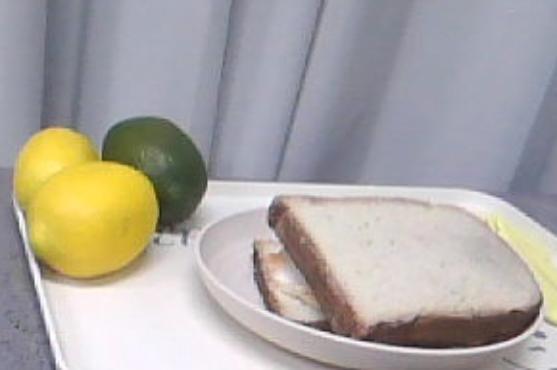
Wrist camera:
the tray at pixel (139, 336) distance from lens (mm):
494
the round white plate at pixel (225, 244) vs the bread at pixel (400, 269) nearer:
bread
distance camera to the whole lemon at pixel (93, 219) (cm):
51.2
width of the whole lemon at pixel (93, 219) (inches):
2.9
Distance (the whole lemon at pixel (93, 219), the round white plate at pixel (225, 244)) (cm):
11.1
